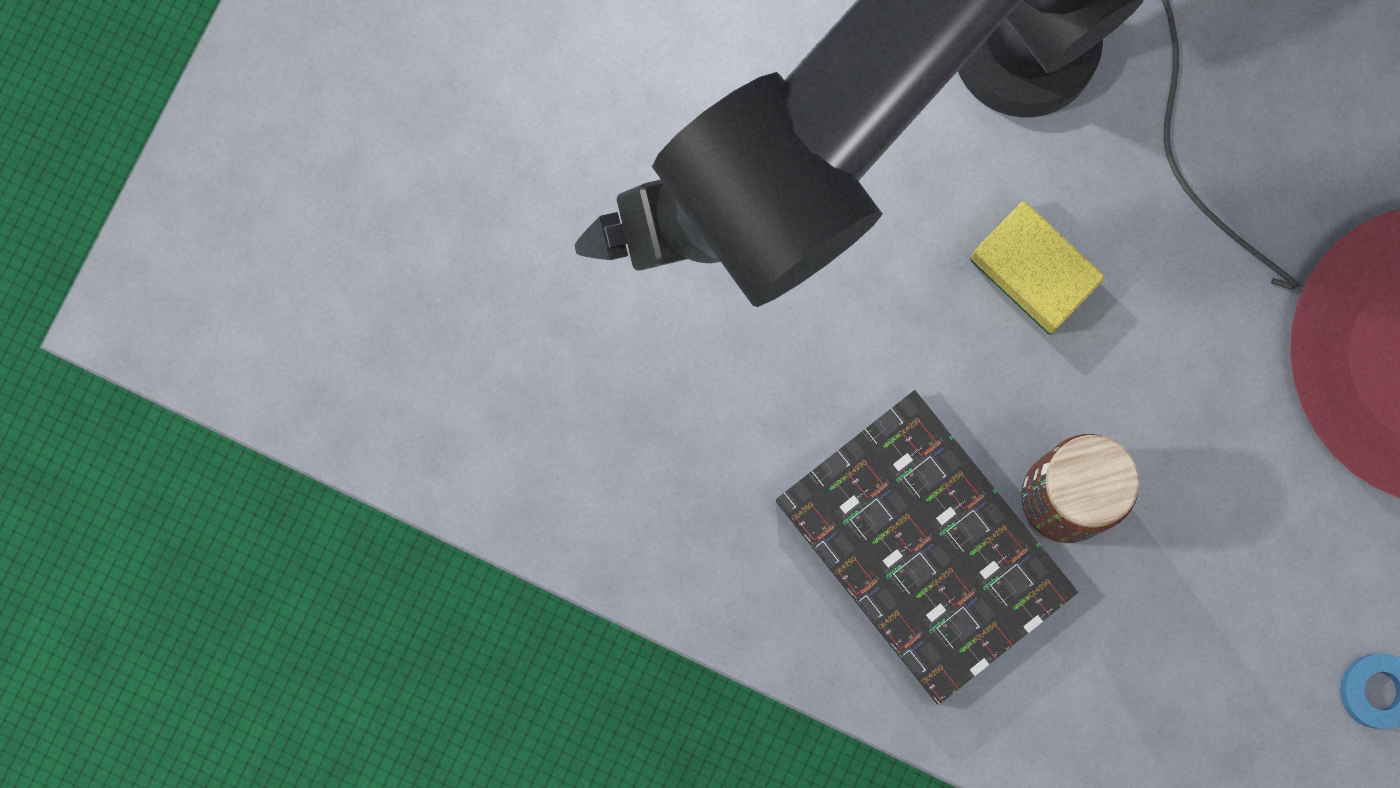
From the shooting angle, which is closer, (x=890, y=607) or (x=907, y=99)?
(x=907, y=99)

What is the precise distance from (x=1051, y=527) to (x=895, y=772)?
3.278ft

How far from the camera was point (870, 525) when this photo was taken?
2033 millimetres

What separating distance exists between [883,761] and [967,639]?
94.1 cm

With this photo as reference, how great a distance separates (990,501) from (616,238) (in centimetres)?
54.1

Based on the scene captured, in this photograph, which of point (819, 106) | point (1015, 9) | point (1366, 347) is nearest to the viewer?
point (819, 106)

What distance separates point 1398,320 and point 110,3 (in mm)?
1708

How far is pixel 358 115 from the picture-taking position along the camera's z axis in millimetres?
2109

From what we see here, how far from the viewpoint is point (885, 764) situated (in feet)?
9.612

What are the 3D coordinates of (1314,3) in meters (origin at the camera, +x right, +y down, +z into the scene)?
(0.537, -0.341, 2.126)

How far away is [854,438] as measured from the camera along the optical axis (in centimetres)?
204.3

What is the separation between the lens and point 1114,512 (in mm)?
1923

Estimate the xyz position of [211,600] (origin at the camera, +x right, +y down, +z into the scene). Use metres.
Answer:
(-0.593, 0.251, 2.953)

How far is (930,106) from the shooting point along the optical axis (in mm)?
2112

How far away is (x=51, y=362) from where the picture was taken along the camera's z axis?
2.993 metres

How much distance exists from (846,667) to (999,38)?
0.542 metres

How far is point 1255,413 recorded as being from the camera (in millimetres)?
2076

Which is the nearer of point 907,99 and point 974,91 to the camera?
point 907,99

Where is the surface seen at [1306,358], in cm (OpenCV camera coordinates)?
(51.4, -3.0, 206.3)

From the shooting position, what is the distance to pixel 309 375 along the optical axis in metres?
2.077

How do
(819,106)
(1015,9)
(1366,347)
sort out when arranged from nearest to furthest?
(819,106)
(1015,9)
(1366,347)

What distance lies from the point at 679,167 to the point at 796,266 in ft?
0.300
